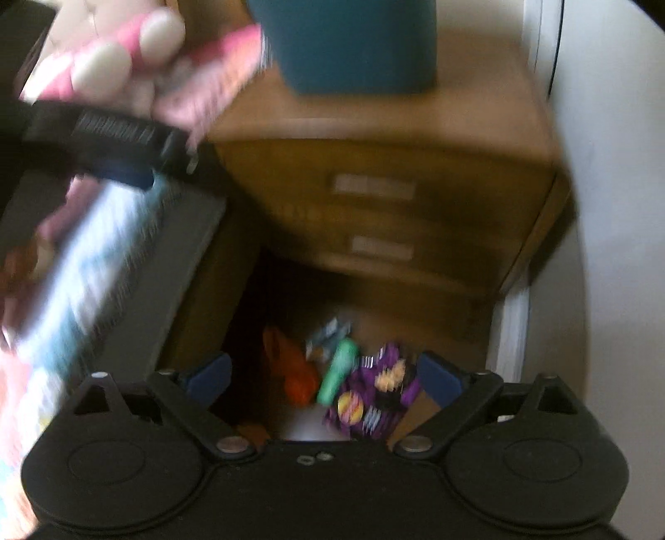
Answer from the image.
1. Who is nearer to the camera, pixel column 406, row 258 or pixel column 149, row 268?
Pixel column 149, row 268.
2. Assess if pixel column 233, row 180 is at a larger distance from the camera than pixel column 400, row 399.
Nope.
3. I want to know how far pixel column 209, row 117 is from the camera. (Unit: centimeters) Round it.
40 centimetres.
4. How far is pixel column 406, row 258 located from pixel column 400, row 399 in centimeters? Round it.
29 centimetres.
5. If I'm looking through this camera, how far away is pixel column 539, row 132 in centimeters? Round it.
27 centimetres.
